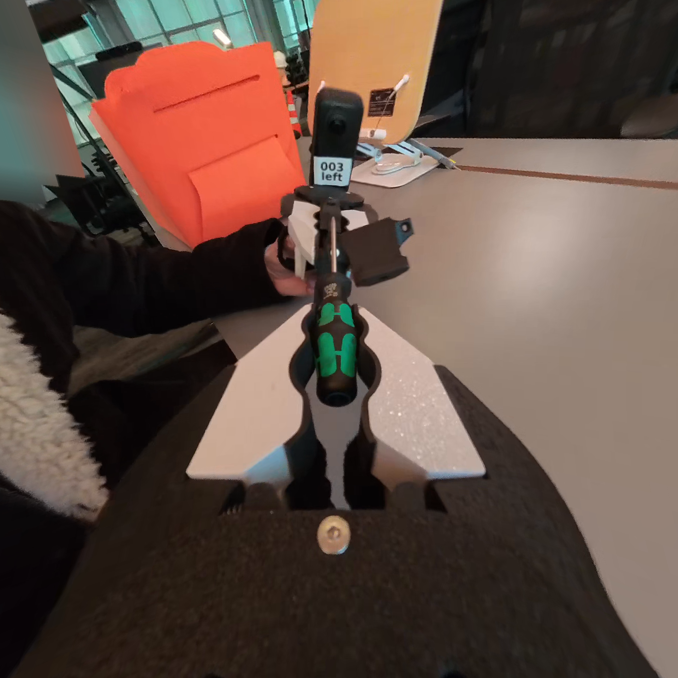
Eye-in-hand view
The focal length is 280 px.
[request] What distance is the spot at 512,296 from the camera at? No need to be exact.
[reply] It's 32 cm away.
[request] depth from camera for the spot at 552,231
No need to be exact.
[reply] Somewhere near 38 cm.
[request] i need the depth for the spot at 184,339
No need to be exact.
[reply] I'd say 158 cm.
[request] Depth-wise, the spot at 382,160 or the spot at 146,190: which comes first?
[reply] The spot at 146,190, it seems.
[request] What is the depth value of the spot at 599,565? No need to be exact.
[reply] Looks like 16 cm.
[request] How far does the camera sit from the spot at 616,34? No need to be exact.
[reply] The depth is 67 cm.
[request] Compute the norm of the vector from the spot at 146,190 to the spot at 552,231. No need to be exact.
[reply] I'd say 74 cm.
